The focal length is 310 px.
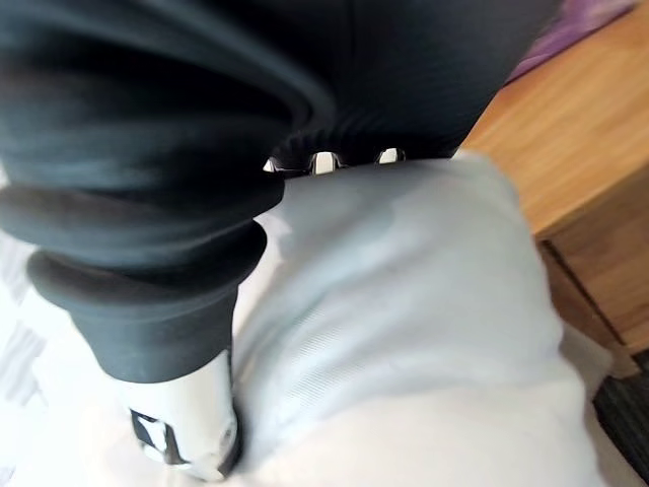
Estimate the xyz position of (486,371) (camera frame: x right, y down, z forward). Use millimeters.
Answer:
(44, 30, 80)

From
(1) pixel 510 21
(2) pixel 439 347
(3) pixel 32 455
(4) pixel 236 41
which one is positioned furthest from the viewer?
(3) pixel 32 455

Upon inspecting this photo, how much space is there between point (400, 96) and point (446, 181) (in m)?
0.034

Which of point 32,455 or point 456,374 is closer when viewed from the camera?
point 456,374

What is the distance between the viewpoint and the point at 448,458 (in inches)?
2.88

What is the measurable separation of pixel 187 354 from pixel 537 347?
0.309ft

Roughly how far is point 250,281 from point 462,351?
61mm

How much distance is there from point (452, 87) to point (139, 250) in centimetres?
7.4

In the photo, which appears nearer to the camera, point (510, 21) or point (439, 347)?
point (510, 21)

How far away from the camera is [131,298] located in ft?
0.176

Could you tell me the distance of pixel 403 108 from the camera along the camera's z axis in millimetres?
72

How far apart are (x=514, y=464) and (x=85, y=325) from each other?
102 millimetres

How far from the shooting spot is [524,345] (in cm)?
8.5

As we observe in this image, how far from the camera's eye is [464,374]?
3.13 inches

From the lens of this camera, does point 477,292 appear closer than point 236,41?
No

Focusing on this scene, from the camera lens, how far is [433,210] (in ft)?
0.286

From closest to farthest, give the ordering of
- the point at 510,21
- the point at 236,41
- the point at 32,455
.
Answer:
the point at 236,41 < the point at 510,21 < the point at 32,455

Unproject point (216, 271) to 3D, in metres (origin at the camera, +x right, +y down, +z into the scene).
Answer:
(-0.020, 0.003, 0.059)

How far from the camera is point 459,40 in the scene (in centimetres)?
5.6

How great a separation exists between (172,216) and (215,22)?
0.027 meters

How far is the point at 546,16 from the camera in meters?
0.063

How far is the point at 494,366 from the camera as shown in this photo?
81 mm

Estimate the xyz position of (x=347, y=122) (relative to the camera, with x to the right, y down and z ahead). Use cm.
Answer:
(0.7, -3.2, 7.4)
